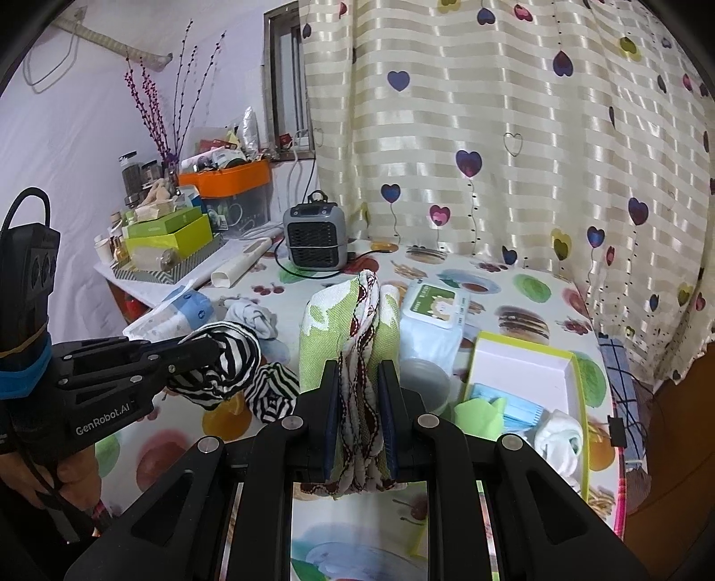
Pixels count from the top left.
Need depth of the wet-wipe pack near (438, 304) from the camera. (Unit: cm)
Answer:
33.1 cm or so.
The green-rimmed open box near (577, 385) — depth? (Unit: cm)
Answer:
It's roughly 24.8 cm from the lens.
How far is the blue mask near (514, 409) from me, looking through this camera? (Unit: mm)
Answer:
Somewhere near 230 mm.
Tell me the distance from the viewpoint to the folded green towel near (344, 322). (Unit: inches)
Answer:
Somewhere near 5.3 in.
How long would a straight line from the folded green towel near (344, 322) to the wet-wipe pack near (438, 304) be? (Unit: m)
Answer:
About 0.224 m.
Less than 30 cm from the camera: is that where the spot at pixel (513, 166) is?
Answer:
no
